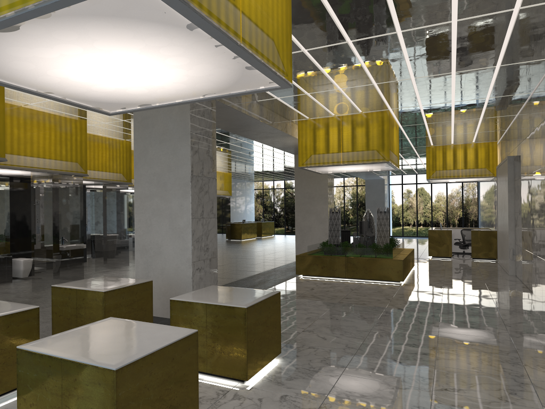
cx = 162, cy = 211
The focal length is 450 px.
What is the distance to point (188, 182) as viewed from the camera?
1048 centimetres

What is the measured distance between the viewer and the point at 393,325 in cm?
991

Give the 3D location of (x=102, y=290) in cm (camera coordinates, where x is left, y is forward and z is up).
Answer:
(104, 793, -138)

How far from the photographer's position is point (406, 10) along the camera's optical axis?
25.3 feet

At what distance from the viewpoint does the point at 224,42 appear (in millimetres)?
4342

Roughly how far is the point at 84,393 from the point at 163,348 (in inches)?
35.6

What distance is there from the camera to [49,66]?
5.07 metres

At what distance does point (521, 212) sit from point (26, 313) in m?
17.0

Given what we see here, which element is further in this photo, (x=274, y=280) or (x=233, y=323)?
(x=274, y=280)

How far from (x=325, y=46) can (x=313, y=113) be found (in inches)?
262

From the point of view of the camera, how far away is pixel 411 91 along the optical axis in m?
12.9

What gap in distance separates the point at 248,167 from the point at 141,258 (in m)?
24.9

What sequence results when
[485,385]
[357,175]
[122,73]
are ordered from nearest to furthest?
[122,73]
[485,385]
[357,175]

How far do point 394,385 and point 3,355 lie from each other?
550cm

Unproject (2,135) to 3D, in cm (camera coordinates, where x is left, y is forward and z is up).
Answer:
(407, 1162, 194)

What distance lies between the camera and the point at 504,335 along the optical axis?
908cm

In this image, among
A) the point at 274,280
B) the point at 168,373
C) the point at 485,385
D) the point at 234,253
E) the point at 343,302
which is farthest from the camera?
the point at 234,253

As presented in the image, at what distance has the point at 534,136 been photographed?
13.1m

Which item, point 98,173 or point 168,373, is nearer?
point 168,373

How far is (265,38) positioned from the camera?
16.7 ft

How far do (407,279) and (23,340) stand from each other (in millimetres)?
14950

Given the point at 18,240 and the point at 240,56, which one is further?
the point at 18,240

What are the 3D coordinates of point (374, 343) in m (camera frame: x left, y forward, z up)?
(-4.02, 8.60, -2.50)
